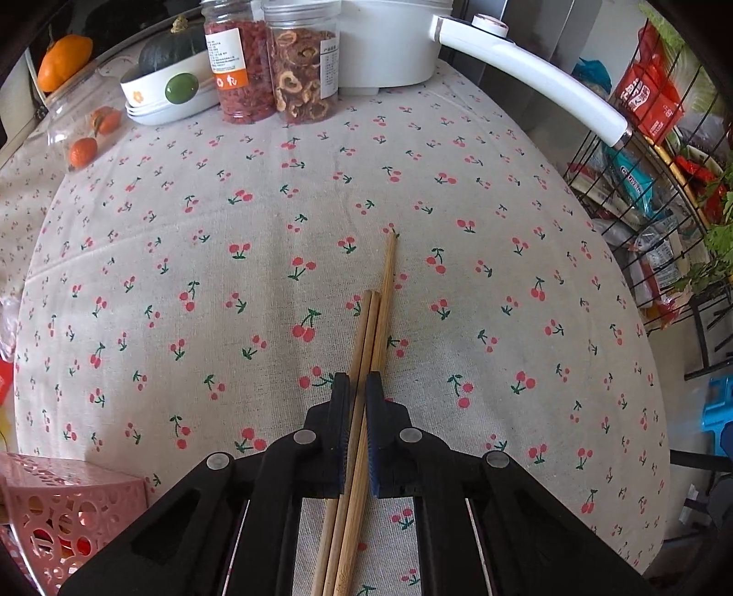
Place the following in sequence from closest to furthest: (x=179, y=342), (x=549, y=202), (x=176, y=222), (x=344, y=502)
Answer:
(x=344, y=502)
(x=179, y=342)
(x=176, y=222)
(x=549, y=202)

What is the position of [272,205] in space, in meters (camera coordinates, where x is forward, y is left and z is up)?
(0.175, 0.058, 0.070)

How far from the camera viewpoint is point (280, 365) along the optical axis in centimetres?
13.8

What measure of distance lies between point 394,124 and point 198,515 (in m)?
0.290

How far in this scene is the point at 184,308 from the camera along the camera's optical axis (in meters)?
0.144

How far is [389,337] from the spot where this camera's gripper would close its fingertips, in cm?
3.1

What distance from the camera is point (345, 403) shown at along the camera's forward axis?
0.100 m

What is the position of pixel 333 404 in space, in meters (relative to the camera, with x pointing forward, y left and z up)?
(0.098, 0.009, -0.034)

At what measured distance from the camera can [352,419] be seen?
0.418 ft

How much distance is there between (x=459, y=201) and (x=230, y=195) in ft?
0.550

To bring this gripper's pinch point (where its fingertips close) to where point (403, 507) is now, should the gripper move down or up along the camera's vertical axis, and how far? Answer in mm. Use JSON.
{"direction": "down", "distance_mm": 63}

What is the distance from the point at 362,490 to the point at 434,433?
0.046 m

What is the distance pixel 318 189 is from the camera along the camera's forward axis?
182 mm

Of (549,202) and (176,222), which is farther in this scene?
(549,202)

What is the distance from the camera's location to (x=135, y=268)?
5.90 inches

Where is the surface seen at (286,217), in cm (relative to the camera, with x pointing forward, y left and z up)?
(17.2, 4.7, 6.0)

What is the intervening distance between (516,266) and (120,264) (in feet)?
0.937

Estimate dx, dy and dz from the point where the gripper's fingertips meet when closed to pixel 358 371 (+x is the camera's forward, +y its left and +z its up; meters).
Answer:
(0.007, -0.001, 0.004)

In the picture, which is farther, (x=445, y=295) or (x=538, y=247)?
(x=538, y=247)

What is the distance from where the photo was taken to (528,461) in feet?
0.399

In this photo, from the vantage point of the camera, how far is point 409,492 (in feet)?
0.211

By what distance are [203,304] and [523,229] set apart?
22.9 cm

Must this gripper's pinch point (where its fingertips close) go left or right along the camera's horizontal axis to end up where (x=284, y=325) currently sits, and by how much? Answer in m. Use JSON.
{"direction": "left", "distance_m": 0.039}

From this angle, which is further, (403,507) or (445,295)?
(445,295)

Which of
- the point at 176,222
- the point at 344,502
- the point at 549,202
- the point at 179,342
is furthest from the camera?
the point at 549,202

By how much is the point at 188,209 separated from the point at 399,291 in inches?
6.34

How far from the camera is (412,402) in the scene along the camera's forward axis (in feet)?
0.441
